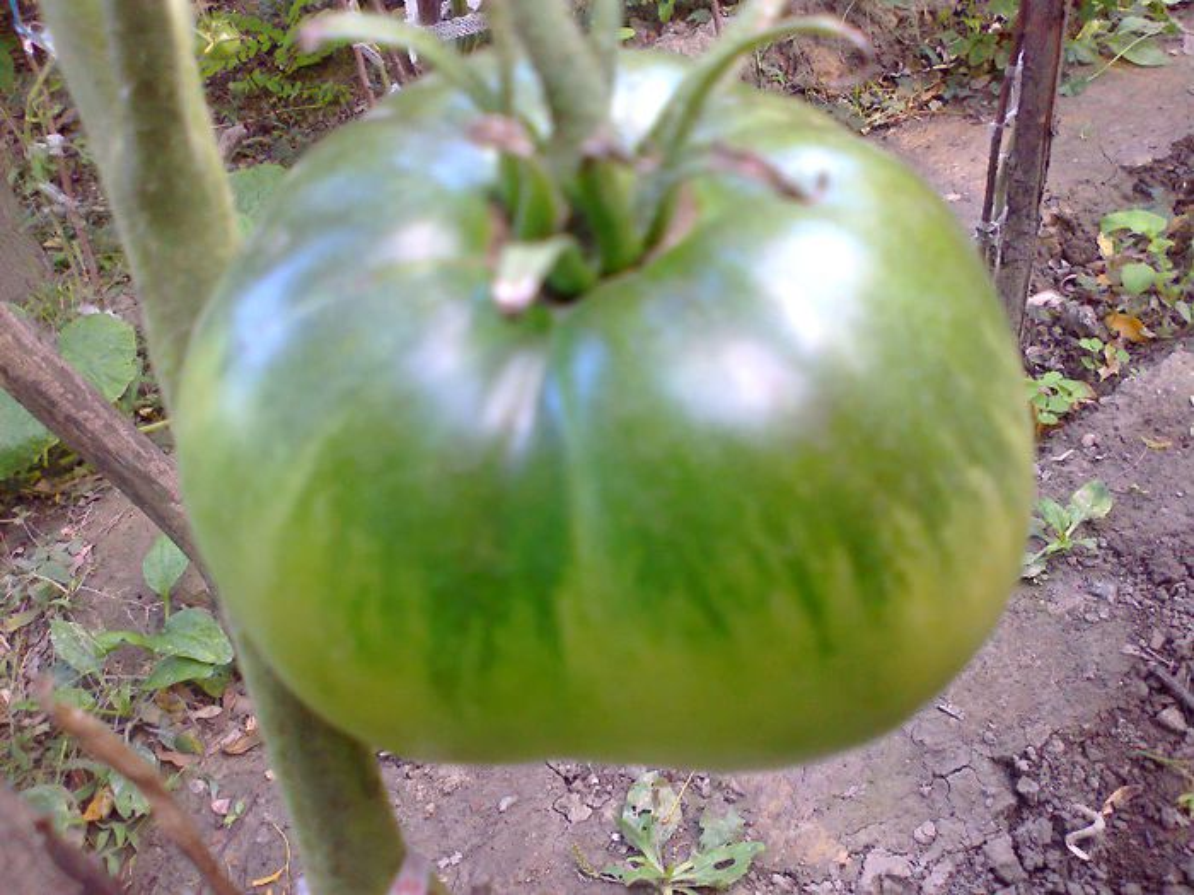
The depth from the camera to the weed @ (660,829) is 1172 millimeters.
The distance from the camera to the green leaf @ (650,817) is 1179 millimeters.
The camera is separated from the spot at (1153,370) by 1449 millimeters.
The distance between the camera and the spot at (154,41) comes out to 643 millimeters.
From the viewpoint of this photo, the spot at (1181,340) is 1478 millimeters away.
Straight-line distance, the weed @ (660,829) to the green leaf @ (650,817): 12 millimeters.
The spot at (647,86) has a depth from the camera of 656 millimeters.
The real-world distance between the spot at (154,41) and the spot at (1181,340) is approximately 1068 millimeters.
